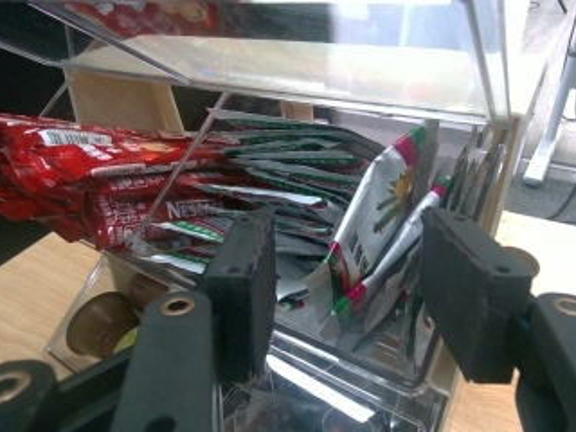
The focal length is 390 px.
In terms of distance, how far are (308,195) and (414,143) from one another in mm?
53

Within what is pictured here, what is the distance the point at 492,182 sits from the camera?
123mm

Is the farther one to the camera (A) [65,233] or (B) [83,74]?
(B) [83,74]

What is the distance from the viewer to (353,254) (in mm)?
135

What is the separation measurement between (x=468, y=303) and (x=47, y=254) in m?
0.556

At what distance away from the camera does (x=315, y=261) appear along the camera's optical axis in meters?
0.153

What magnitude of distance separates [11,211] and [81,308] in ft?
0.443

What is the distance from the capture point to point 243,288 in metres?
0.069

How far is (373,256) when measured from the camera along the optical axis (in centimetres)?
14.7

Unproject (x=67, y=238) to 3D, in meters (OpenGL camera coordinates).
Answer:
(-0.098, -0.010, -0.181)

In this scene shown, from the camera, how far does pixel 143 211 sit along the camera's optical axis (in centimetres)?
17.9

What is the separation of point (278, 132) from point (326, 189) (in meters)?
0.034

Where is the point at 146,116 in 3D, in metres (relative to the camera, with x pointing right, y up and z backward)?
(-0.108, 0.077, -0.309)

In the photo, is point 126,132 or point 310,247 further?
point 126,132

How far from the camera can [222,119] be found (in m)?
0.190

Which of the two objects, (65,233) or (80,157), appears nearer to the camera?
(80,157)

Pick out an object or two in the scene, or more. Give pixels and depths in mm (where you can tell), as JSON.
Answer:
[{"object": "clear organizer box", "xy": [494, 81]}, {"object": "red sachet", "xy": [171, 213], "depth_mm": 184}]

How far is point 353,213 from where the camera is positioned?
0.128 metres
